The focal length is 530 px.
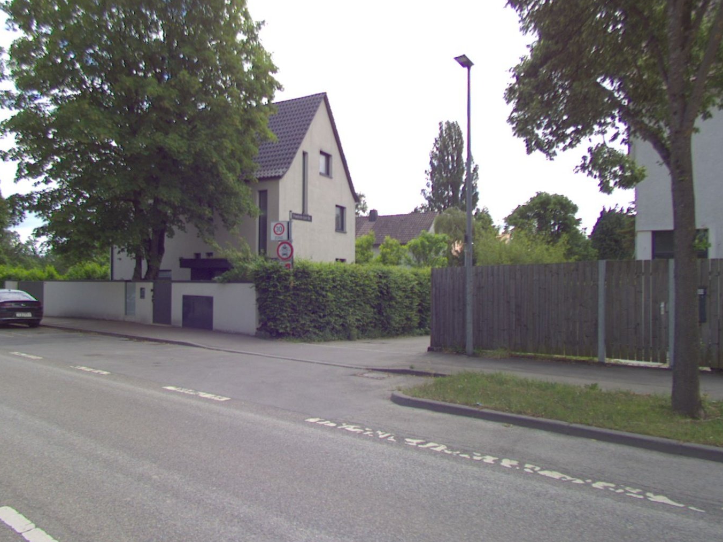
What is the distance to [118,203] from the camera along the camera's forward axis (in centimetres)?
1915

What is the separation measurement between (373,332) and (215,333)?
634cm

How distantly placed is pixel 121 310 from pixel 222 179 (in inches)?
262

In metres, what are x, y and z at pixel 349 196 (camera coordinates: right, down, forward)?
(-0.74, -4.08, 30.13)

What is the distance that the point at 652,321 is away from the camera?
10126 millimetres

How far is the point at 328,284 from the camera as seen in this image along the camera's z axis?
57.3ft

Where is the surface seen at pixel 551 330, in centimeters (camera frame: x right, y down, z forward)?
(374, 115, 1110)

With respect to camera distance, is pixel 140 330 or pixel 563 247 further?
pixel 140 330

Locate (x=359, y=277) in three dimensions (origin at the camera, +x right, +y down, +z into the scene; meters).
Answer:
(-0.13, 0.22, 19.43)

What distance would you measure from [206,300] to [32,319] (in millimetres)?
6945

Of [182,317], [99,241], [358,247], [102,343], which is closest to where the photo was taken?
[102,343]

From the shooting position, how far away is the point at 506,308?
11650 mm

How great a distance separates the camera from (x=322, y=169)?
28457 millimetres

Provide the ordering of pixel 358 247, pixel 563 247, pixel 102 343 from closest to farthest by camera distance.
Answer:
pixel 102 343
pixel 563 247
pixel 358 247

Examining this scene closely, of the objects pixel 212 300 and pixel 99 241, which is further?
pixel 99 241

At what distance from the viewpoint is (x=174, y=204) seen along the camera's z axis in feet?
55.6

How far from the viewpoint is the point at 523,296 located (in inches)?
449

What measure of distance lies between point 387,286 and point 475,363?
10662 millimetres

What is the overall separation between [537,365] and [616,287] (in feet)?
6.61

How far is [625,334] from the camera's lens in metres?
10.4

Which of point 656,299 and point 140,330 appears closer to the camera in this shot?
point 656,299

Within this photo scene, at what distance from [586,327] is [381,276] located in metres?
11.1

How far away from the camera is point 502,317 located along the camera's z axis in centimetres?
1166
